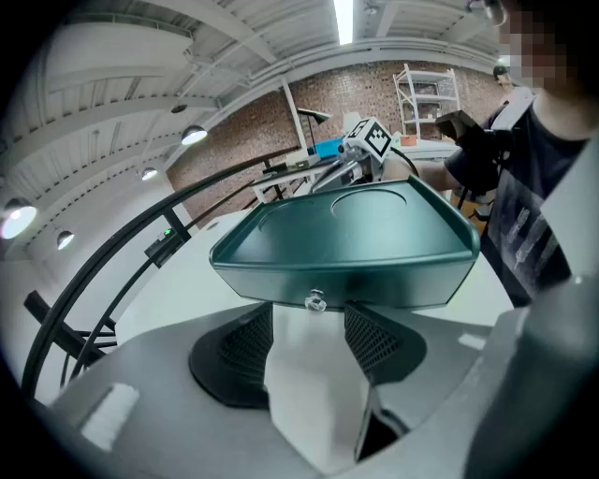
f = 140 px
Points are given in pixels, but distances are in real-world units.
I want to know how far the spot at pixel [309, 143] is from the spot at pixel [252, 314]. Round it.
~363 centimetres
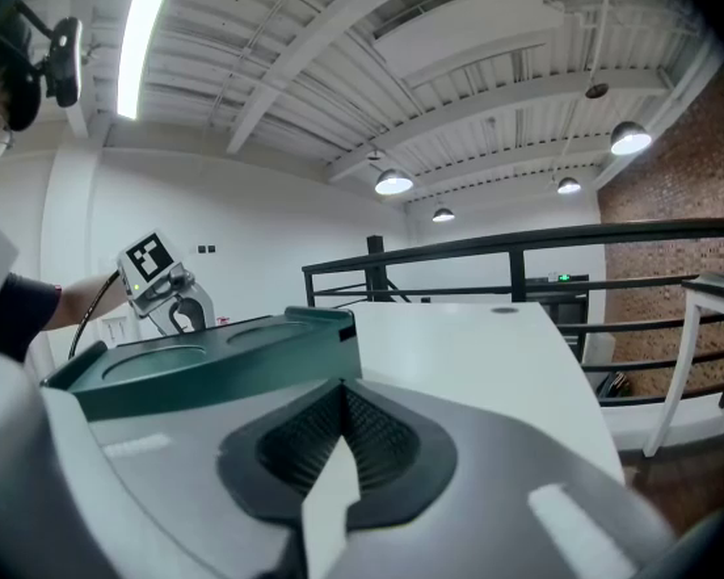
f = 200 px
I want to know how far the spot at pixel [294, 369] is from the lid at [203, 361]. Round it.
~8 centimetres
